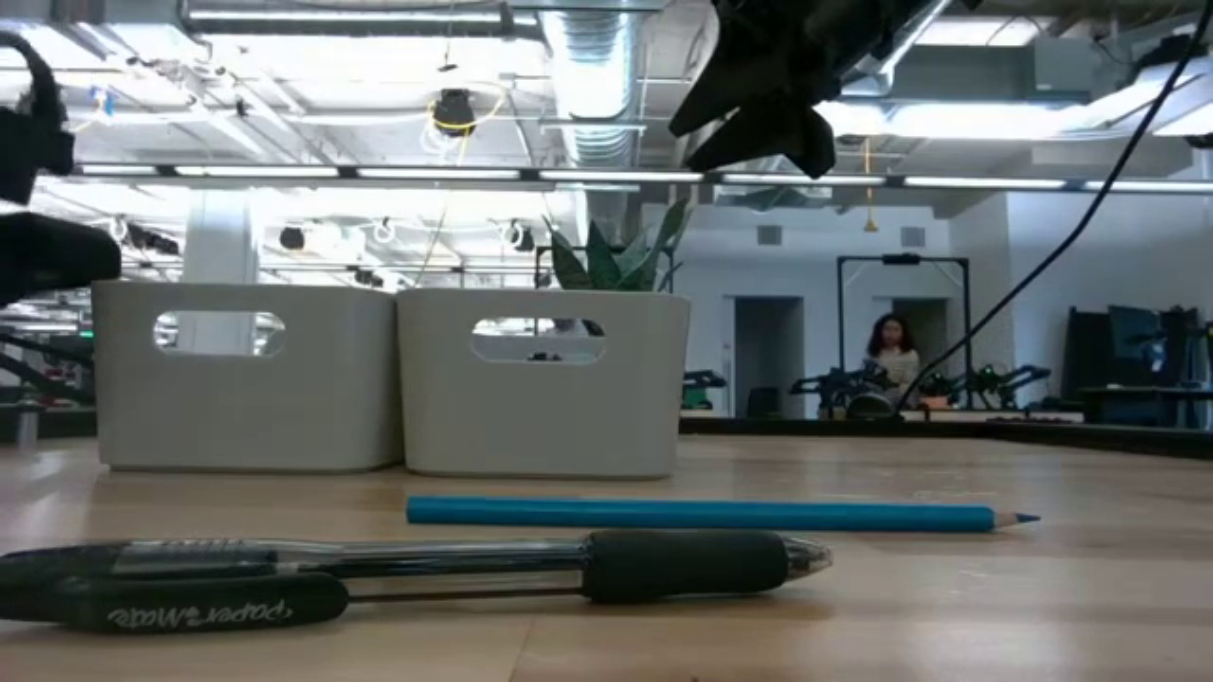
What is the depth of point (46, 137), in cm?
22.1
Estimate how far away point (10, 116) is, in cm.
20.7
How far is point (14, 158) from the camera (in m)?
0.211
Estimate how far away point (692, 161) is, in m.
0.426
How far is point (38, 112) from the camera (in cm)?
22.6
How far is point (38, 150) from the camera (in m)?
0.219
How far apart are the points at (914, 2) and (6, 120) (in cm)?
44.3
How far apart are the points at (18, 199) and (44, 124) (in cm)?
3.2
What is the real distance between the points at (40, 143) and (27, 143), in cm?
0.6
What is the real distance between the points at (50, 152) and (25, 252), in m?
0.089
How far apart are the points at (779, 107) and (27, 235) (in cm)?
41.5
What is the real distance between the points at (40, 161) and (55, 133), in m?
0.012
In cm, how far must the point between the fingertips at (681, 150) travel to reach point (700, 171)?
2.3
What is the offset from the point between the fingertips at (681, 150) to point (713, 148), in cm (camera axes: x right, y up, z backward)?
2.4, 0.6, -1.7
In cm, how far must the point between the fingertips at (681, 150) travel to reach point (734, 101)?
4.9
